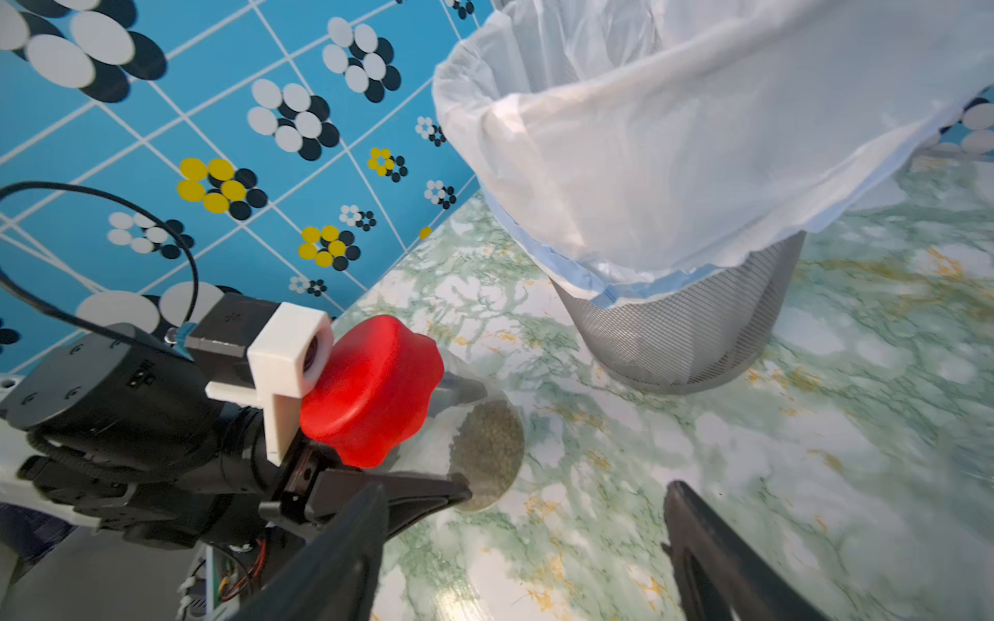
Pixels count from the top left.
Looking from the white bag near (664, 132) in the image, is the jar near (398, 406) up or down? Down.
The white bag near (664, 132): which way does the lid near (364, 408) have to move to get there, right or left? Right.
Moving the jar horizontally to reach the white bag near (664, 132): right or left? Right.
